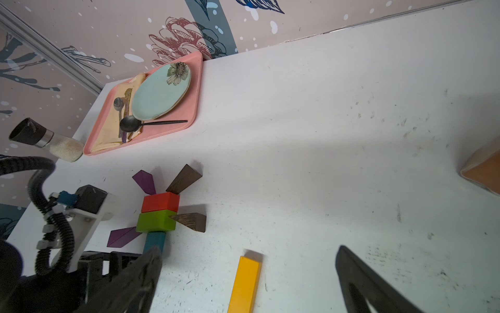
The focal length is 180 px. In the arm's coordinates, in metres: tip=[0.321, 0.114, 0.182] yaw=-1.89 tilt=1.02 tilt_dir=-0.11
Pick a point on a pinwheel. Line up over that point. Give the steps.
Pinwheel: at (159, 214)
Spot straight below the gripper: (289, 259)
Offset right in the image ≈ -0.214 m
Offset up in the image ≈ 0.063 m
Image right, in the arm's axes = (cos(yaw), sin(yaw)) = (cos(-1.89), sin(-1.89)) = (-0.314, -0.949)
Image up, in the arm's axes = (-sin(yaw), cos(yaw)) = (0.949, -0.314)
Move = offset right × image right + offset up × image up = -0.214 × (-0.314, -0.949) + 0.063 × (0.949, -0.314) = (0.127, 0.183) m
Goal = tip + move = (0.321, 0.114) + (0.127, 0.183) = (0.448, 0.297) m
Distance to move = √(0.127² + 0.183²) = 0.223 m
Lined up before moving (within 0.02 m)? 0.223 ≥ 0.02, so no
